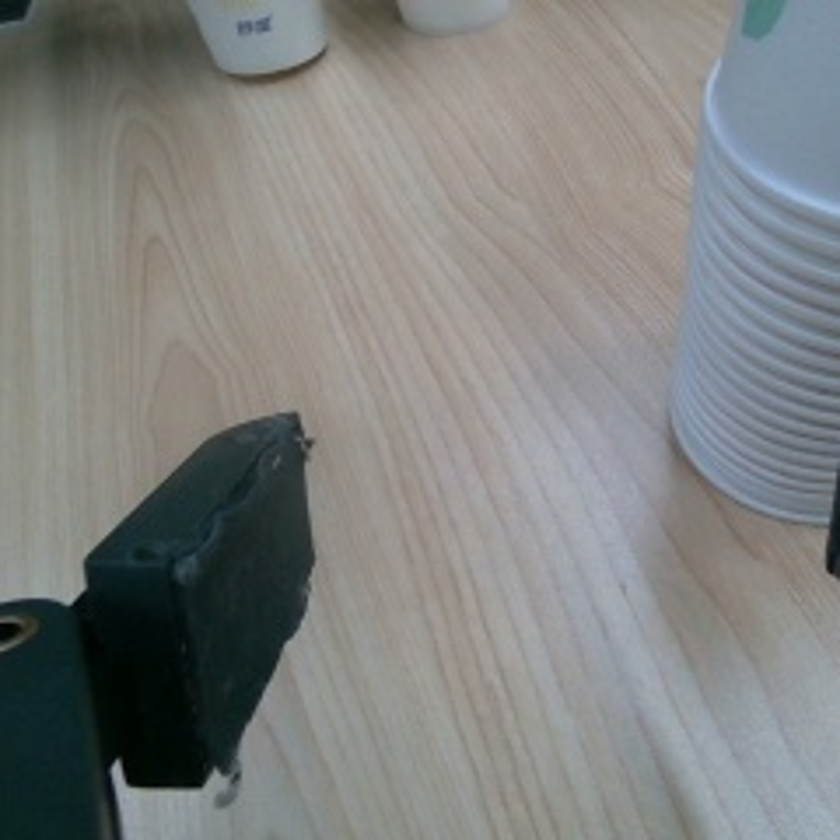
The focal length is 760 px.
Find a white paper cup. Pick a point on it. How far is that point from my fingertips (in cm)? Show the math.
Where the fingertips would meet: pixel (569, 464), depth: about 11.2 cm
White paper cup: pixel (257, 43), depth: about 33.4 cm
Ahead = object depth - fingertip depth = 33.4 - 11.2 = 22.2 cm
Right of the fingertips: about -12.0 cm
Down from the fingertips: about -17.2 cm
Total distance = sqrt(ahead^2 + right^2 + down^2) = sqrt(22.2^2 + (-12.0)^2 + (-17.2)^2) = 30.5 cm
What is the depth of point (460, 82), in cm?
32.6
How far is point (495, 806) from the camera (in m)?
0.162
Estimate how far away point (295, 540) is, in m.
0.093
